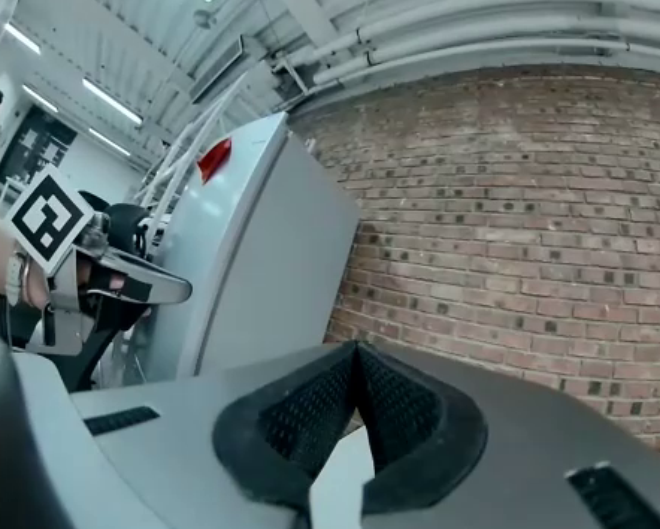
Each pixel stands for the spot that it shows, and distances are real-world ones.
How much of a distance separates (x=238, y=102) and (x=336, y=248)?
3.027 feet

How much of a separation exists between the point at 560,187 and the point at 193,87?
3.261m

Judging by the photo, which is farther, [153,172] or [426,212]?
[153,172]

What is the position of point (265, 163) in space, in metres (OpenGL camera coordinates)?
(-0.171, 0.252, -0.533)

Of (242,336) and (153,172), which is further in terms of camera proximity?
(153,172)

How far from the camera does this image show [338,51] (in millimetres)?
1030

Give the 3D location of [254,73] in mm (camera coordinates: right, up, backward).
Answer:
(-669, 1519, -1434)

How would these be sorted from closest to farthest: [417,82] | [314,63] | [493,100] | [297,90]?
[493,100] → [417,82] → [314,63] → [297,90]

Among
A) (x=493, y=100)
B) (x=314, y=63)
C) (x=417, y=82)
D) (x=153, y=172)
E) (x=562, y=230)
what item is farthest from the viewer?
(x=153, y=172)

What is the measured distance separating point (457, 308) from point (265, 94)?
2.156 m

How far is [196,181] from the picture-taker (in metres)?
0.727

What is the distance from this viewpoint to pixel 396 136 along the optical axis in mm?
1047

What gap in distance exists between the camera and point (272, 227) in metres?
0.605

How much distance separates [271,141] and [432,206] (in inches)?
25.89

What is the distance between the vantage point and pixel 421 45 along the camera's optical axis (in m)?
0.818

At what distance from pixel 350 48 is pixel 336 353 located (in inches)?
67.54

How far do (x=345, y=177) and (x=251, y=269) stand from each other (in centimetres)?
82.8

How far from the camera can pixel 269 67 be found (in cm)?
136.9

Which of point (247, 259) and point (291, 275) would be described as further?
point (291, 275)

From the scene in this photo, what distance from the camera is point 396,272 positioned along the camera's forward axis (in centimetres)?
85.7

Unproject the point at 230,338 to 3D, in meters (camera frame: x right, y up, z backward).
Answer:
(-0.257, -0.193, -0.564)

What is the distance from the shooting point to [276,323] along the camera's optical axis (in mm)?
687

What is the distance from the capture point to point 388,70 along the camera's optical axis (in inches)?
44.60
